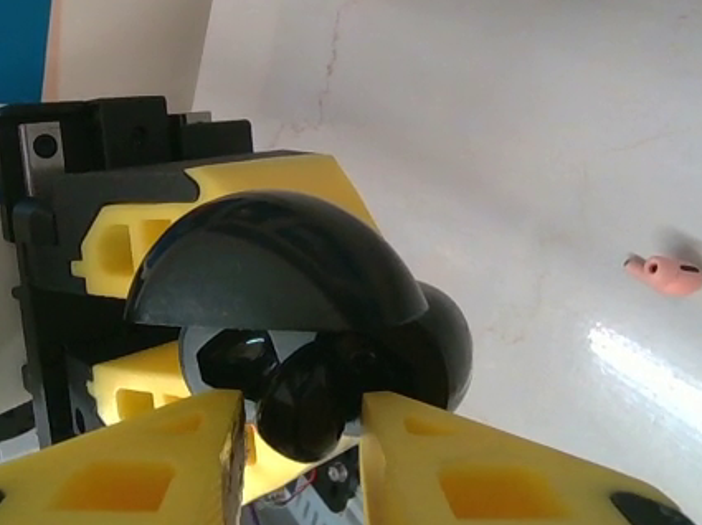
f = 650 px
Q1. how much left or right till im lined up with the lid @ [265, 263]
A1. 0.5cm left

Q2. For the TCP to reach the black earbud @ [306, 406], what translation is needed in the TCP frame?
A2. 0.0cm right / 0.4cm up / 0.2cm back

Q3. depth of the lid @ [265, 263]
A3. Roughly 8.5cm

